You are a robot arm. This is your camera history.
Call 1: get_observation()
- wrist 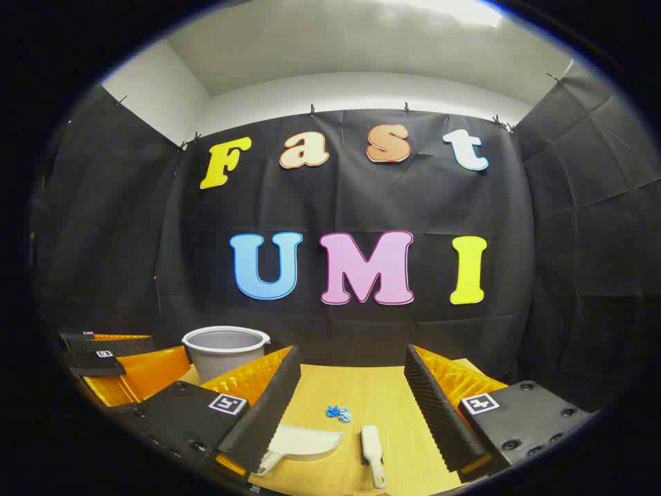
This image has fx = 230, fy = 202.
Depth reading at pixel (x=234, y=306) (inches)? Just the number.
36.2
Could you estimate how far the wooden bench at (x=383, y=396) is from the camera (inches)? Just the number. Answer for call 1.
20.7
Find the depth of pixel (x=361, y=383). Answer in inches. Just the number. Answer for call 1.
25.0
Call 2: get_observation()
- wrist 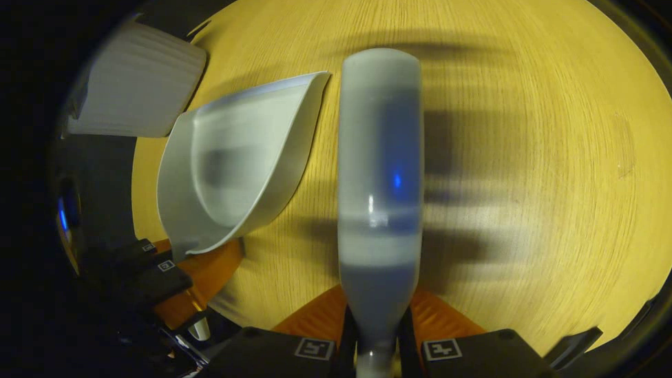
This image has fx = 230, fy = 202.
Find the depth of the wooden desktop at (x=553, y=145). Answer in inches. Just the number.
3.2
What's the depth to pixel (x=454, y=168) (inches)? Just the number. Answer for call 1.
34.4
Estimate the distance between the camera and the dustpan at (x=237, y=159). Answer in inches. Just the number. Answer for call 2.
7.6
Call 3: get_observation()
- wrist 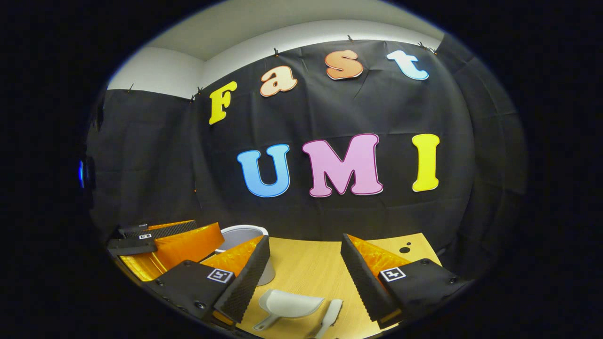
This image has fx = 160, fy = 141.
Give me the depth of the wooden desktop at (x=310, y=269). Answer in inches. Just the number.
20.4
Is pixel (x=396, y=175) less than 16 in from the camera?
nope
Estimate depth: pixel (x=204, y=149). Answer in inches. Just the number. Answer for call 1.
43.9
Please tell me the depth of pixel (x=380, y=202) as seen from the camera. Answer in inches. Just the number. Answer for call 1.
35.2
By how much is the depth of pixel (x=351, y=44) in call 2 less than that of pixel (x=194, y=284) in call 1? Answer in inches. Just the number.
32.8
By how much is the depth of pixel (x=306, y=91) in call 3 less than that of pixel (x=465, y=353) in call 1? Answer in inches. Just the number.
5.9
